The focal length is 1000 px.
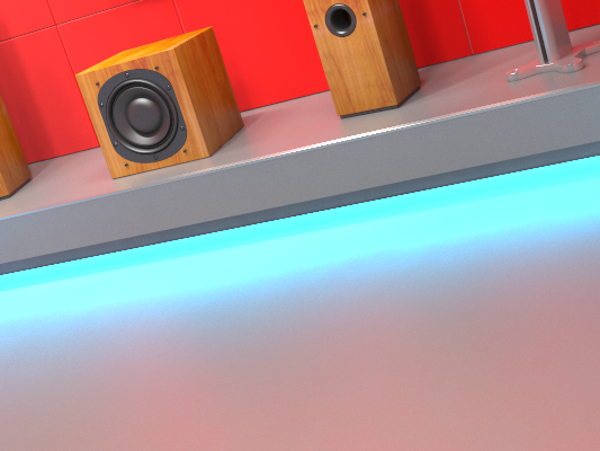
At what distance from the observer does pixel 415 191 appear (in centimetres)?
301

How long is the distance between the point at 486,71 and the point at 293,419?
5.15 feet

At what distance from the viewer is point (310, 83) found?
3.59 m

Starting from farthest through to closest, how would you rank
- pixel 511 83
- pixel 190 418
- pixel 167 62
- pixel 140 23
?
pixel 140 23 > pixel 167 62 > pixel 511 83 > pixel 190 418

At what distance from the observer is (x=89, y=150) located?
392 cm

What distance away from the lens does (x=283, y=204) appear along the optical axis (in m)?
2.92

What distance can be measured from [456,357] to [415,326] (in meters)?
0.20

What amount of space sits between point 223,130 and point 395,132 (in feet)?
2.39

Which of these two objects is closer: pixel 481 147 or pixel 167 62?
pixel 481 147

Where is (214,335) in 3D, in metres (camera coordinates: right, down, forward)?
(-0.21, 0.26, 2.42)

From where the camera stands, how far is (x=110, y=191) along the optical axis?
10.1ft

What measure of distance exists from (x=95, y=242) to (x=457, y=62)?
1345 mm

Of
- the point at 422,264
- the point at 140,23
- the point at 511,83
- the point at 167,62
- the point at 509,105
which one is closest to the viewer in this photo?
the point at 422,264

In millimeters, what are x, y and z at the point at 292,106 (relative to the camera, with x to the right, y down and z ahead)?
(-28, -420, 3512)

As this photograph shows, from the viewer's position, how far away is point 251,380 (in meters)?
2.12

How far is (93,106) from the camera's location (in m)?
3.17

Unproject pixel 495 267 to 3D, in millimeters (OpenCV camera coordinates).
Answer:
(446, 95, 2295)

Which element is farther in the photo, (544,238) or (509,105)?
(509,105)

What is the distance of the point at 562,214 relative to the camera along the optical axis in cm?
248

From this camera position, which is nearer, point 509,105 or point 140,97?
point 509,105

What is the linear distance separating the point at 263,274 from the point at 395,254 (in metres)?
0.38

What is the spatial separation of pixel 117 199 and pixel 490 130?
115cm

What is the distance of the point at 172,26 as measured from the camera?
3.65 meters
